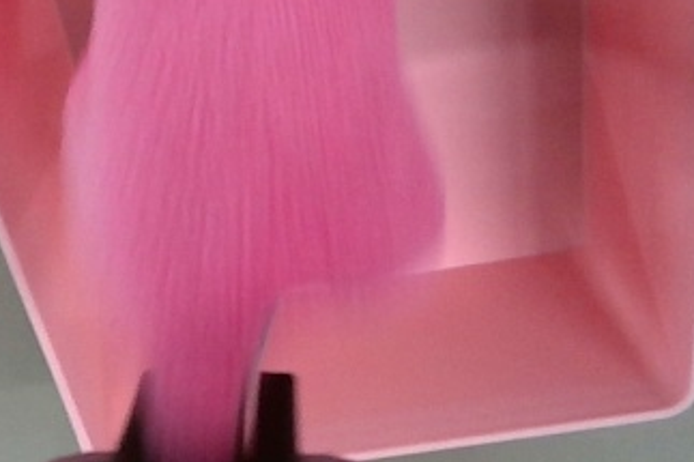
gripper pushed 6cm where it points... still short of the bin at column 675, row 31? Reply YES or NO.

YES

Say whether the arm needs to shift left or right to align with the bin at column 675, row 31.

right

The cloth at column 243, row 97, left or right of the fingertips, and how much (cm)?

0.4 right

